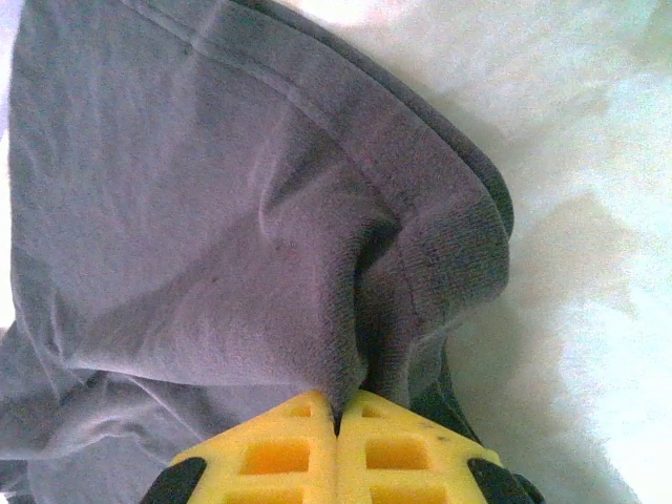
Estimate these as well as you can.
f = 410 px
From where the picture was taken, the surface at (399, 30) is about 5.1 in away.
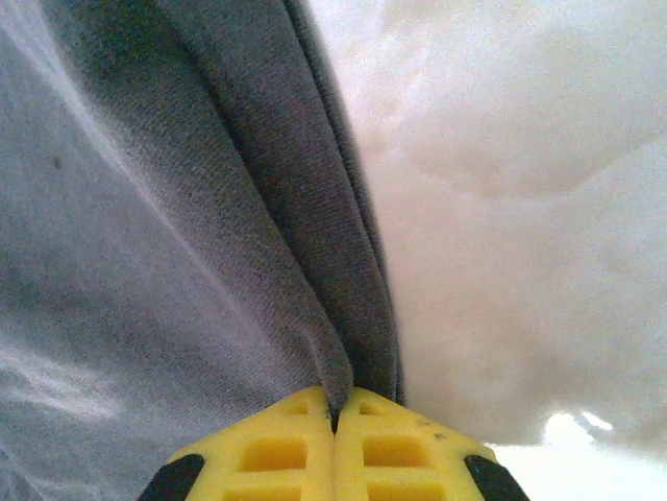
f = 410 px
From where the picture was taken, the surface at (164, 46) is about 3.2 in away.
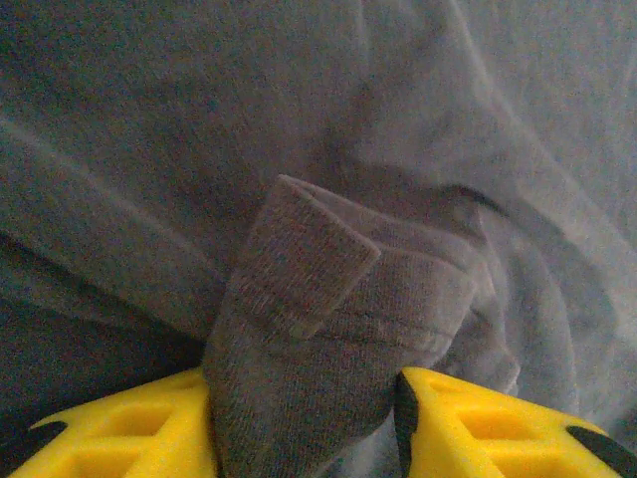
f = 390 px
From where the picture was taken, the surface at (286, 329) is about 3.0 in away.
